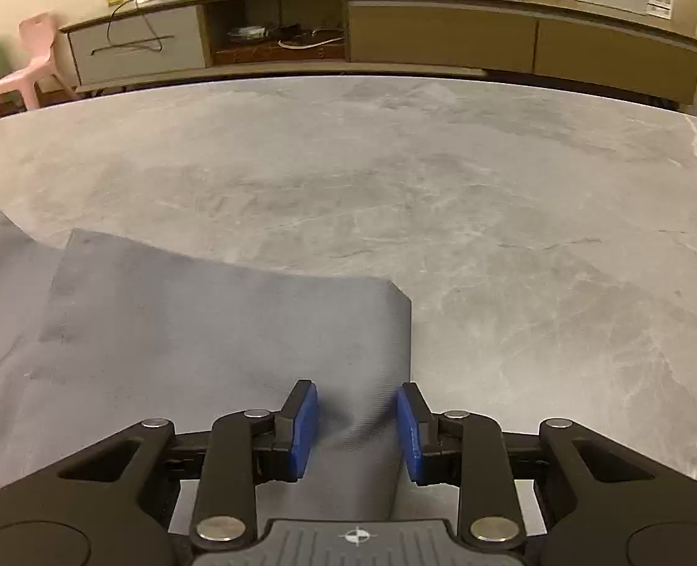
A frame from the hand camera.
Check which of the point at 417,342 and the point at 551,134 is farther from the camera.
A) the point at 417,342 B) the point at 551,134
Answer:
B
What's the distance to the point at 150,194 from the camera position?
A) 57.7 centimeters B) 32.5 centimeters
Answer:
B
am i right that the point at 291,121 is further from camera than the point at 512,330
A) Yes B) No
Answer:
A
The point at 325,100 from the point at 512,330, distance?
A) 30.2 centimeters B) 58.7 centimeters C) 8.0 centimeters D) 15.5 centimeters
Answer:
A
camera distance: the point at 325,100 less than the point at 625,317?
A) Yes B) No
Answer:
B
